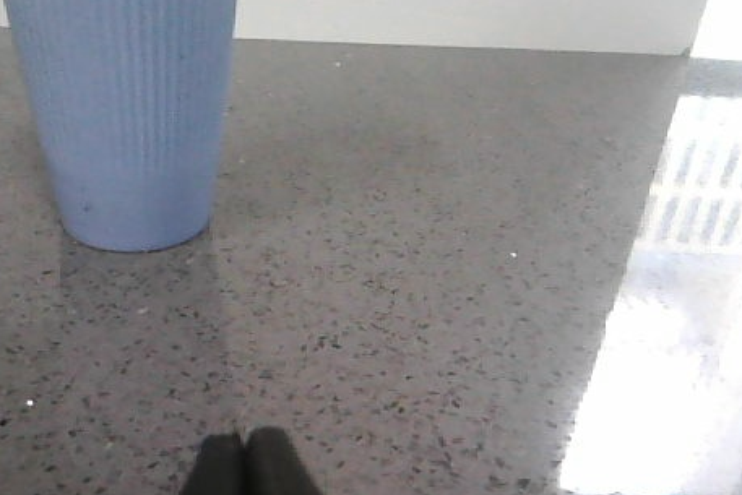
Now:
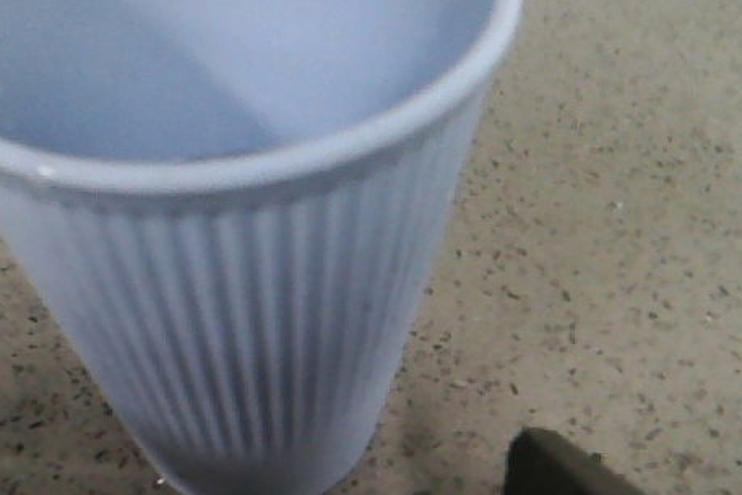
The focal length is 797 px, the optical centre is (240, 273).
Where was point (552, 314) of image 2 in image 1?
[319, 194]
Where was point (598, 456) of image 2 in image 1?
[328, 240]
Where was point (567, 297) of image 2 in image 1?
[328, 189]
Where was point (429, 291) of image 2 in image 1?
[249, 183]
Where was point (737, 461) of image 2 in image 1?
[405, 243]
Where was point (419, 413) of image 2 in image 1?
[232, 224]
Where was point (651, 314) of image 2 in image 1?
[374, 196]
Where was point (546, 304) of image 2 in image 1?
[316, 191]
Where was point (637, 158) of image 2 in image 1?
[385, 144]
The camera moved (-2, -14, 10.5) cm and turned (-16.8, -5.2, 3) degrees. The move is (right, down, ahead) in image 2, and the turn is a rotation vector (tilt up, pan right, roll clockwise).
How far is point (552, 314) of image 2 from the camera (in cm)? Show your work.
In image 1: (319, 194)
Lens distortion: small
Without the rotation = (319, 194) rotated by (16.8, 5.2, -3) degrees = (391, -66)
Parallax in y = -66 - 314 = -380 px
Pixels from centre = -66 - 273 = -339 px
Depth = (focal length * move down - pixels from centre * move ahead) / parallax = (797 * (-14) - (-339) * 10.5) / (-380) = (-11158 - (-3559.5)) / (-380) = -7598.5 / (-380) = 20.0 cm
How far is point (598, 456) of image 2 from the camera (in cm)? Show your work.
In image 1: (328, 240)
Lens distortion: small
Without the rotation = (328, 240) rotated by (16.8, 5.2, -3) degrees = (402, -14)
Parallax in y = -14 - 456 = -470 px
Pixels from centre = -14 - 273 = -287 px
Depth = (focal length * move down - pixels from centre * move ahead) / parallax = (797 * (-14) - (-287) * 10.5) / (-470) = (-11158 - (-3013.5)) / (-470) = -8144.5 / (-470) = 17.3 cm
